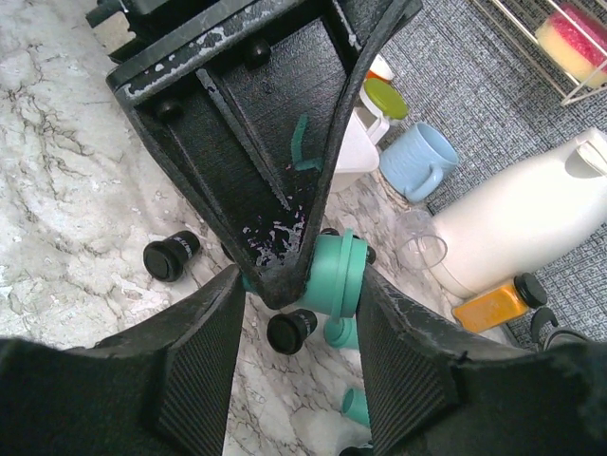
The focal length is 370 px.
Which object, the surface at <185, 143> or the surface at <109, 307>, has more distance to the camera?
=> the surface at <109, 307>
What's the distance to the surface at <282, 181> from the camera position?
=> about 0.113 m
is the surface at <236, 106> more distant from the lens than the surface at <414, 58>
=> nope
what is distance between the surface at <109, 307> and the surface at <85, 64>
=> about 0.274 m
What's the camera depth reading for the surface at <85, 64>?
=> about 0.392 m
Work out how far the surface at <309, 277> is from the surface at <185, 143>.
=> about 0.060 m
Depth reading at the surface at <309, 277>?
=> about 0.131 m
